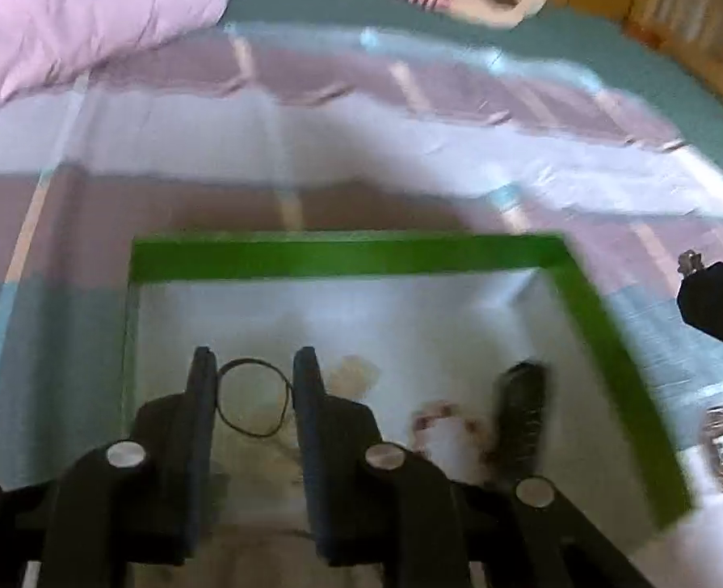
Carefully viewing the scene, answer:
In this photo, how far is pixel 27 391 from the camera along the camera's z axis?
0.741ft

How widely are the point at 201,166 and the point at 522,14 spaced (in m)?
0.835

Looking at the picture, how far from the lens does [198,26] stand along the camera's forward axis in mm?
540

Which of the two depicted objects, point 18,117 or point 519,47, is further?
point 519,47

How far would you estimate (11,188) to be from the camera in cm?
31.5

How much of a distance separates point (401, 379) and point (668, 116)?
88.7cm

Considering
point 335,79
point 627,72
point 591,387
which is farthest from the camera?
point 627,72

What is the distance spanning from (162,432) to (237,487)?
0.167 m

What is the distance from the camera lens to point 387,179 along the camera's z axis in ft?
1.408

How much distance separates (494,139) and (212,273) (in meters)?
0.394

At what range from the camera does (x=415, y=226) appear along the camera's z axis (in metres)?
0.399

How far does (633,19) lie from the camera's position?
133.7 centimetres

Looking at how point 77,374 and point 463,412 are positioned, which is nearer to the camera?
point 77,374

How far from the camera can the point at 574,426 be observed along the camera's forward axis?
30.4 cm

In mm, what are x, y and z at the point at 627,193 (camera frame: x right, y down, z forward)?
(332, -108, 538)

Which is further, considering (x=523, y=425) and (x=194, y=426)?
(x=523, y=425)

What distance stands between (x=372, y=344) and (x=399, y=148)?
0.754 feet

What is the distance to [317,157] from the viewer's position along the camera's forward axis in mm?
427

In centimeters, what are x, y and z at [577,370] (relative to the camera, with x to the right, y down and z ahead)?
(14.7, 5.3, 30.9)

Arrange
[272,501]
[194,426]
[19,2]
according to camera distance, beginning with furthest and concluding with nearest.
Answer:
[19,2]
[272,501]
[194,426]

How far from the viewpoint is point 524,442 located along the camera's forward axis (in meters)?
0.254

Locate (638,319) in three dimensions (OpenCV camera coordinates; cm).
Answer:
(24.7, 2.9, 39.1)

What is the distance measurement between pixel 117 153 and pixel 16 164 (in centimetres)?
9.2
